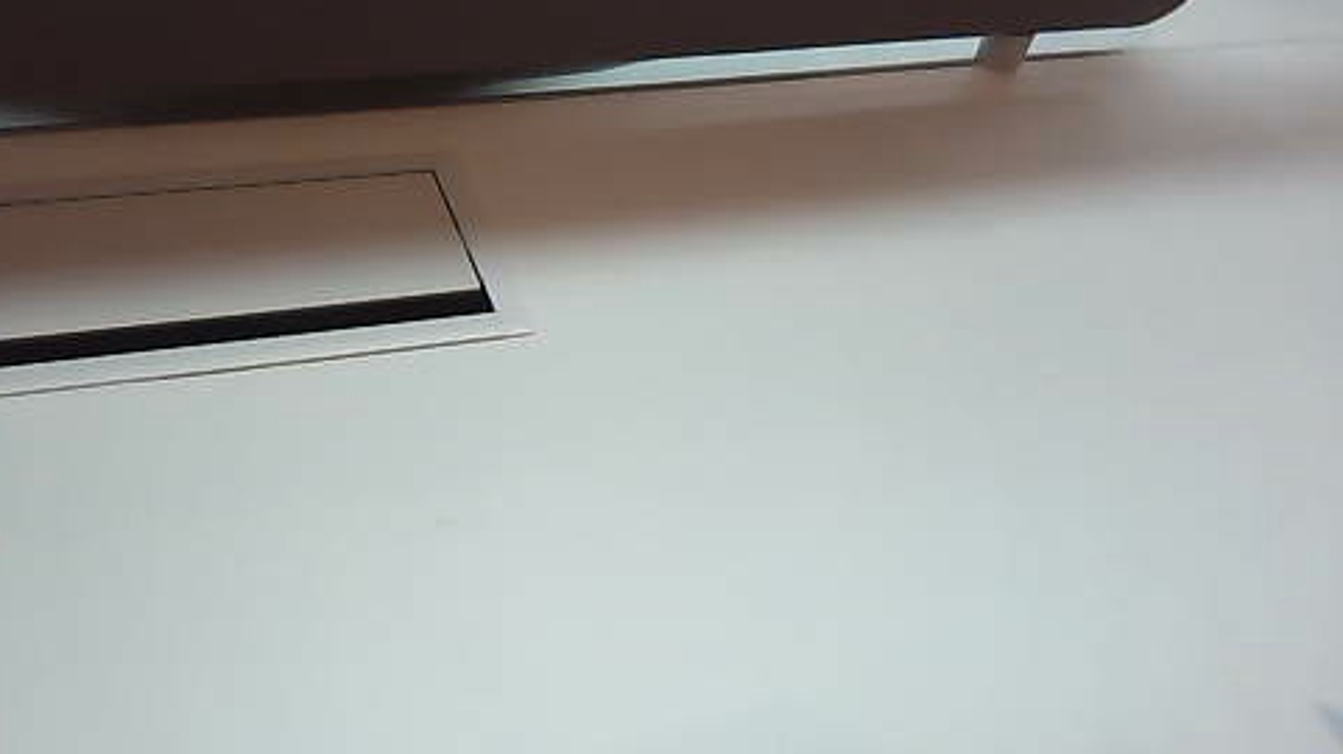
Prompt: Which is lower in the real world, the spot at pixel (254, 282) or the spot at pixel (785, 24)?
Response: The spot at pixel (254, 282) is lower.

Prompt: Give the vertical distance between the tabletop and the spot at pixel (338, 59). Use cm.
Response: It's 3.6cm up.

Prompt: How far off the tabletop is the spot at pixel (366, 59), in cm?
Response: It's 3.5cm up.

